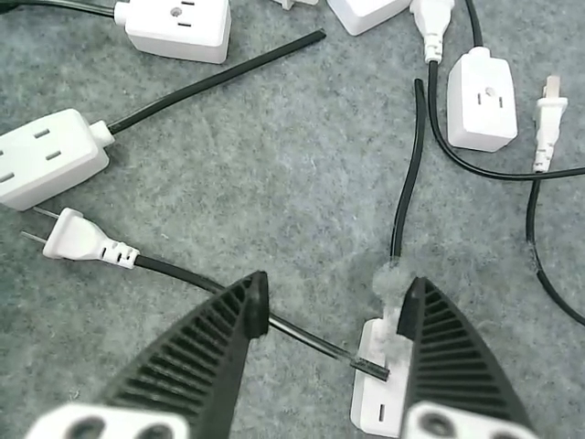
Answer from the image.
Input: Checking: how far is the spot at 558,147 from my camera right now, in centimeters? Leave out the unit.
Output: 23.7
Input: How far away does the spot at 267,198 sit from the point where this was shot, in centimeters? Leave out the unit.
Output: 21.3
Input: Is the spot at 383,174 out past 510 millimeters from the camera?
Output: No
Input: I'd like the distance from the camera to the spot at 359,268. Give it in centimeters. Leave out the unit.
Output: 21.1
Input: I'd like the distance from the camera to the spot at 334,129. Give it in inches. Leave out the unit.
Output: 8.9
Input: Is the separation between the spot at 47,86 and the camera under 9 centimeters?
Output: No
